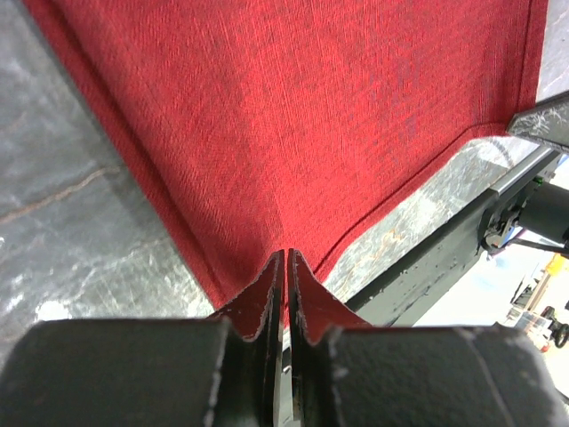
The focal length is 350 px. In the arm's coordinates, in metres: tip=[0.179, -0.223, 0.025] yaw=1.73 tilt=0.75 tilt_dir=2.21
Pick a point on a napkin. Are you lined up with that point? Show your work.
Napkin: pixel (293, 124)
Going straight down, the gripper lands at: (265, 243)
Offset right in the image ≈ 0.017 m
Offset up in the image ≈ 0.051 m
Image right, in the arm's axes = (cos(yaw), sin(yaw)) = (cos(1.73), sin(1.73)) = (-0.159, 0.987)
Image up, in the arm's axes = (-sin(yaw), cos(yaw)) = (-0.987, -0.159)
Move = offset right × image right + offset up × image up = 0.017 × (-0.159, 0.987) + 0.051 × (-0.987, -0.159) = (-0.053, 0.009) m
New position = tip + move = (0.179, -0.223) + (-0.053, 0.009) = (0.126, -0.214) m
Distance to move = √((-0.053)² + 0.009²) = 0.054 m
Lined up (within 0.02 m)? 0.054 ≥ 0.02, so no
